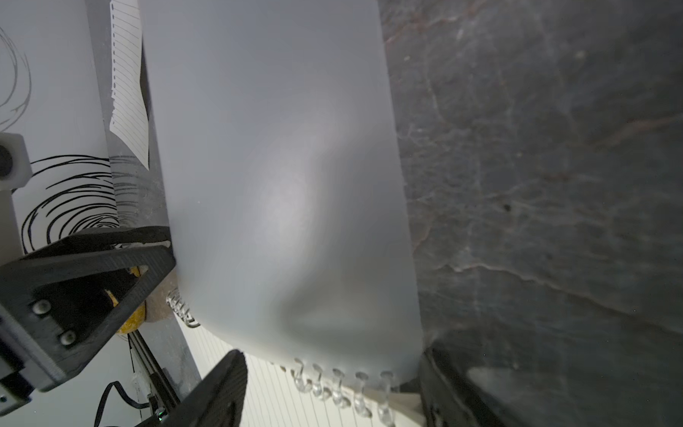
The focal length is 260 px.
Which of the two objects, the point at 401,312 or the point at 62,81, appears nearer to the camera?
the point at 401,312

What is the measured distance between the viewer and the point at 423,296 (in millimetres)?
94

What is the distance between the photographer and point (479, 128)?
0.08m

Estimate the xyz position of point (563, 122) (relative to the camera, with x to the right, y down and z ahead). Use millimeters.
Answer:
(55, -21, 65)

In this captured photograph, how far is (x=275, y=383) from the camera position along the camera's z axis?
0.528 ft

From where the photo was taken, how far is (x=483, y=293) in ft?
0.27

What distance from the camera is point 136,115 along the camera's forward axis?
30.2cm

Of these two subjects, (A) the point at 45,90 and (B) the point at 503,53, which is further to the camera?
(A) the point at 45,90

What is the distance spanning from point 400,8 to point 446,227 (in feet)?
0.23

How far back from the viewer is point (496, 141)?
7.4 centimetres

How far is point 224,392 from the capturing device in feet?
0.25

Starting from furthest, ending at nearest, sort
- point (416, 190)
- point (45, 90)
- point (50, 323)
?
point (45, 90)
point (50, 323)
point (416, 190)

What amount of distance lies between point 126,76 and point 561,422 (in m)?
0.46

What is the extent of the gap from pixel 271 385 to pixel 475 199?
165 millimetres

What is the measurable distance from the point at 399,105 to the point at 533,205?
50 millimetres

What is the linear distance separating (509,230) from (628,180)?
0.03 m

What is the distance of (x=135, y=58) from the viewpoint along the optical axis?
0.27 m

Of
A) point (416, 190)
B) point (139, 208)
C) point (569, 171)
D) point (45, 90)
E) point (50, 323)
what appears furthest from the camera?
point (45, 90)

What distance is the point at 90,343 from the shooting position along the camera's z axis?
0.461 ft

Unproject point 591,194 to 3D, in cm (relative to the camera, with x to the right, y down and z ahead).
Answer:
(6.0, -0.4, 6.4)

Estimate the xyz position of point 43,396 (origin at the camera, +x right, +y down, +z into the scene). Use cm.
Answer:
(-58.9, 33.6, 47.8)

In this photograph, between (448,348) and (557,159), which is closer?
(557,159)

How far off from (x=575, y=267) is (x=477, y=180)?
31 mm
